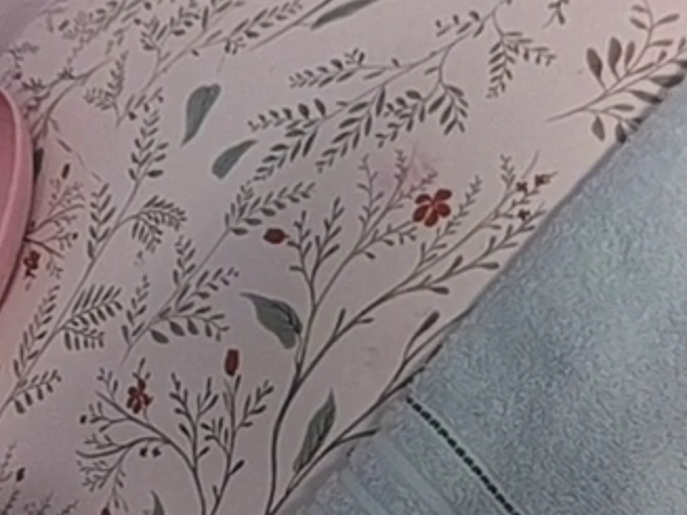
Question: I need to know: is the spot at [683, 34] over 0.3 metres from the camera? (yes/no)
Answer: no

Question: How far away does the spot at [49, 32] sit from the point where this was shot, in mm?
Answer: approximately 425 millimetres

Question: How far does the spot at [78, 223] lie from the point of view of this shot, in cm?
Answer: approximately 33.4 centimetres

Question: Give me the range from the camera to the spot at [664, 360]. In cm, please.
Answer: approximately 19.0 centimetres

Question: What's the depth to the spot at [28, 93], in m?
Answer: approximately 0.408 metres

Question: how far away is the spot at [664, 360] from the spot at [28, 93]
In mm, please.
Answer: approximately 383 millimetres

